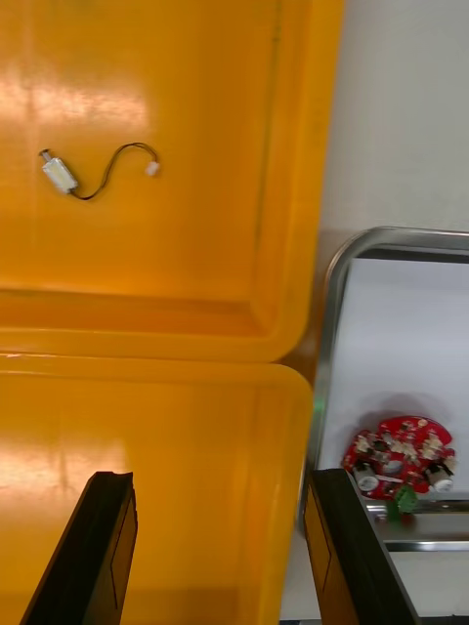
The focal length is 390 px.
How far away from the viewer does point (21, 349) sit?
0.210 meters

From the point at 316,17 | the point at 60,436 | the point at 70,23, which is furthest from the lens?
the point at 60,436

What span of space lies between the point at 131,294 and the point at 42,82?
0.473 ft

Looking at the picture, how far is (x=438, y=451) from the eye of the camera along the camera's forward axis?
309mm

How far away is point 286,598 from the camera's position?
35.2 cm

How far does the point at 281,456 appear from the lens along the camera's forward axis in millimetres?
238

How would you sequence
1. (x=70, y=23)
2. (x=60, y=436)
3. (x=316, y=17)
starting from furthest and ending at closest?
1. (x=60, y=436)
2. (x=70, y=23)
3. (x=316, y=17)

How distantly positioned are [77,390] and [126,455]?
0.066 meters

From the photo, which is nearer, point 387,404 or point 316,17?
point 316,17

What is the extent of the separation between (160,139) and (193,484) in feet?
0.865

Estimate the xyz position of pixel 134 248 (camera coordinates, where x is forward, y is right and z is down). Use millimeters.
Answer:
(265, -63, -38)

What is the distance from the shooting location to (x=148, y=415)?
11.57 inches

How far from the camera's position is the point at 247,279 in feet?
0.906

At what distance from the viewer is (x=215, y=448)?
306mm

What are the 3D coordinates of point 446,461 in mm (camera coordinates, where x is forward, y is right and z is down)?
(312, 181, 130)

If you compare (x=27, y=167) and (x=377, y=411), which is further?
(x=377, y=411)

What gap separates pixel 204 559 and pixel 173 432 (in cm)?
12.9

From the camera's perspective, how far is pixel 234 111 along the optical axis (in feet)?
0.817

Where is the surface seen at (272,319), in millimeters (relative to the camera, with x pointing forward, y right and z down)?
(222, 27, 10)

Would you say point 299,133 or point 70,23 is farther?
point 70,23

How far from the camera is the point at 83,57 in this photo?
235 millimetres

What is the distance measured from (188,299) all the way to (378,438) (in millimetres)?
186

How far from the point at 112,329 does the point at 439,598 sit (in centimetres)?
41.4
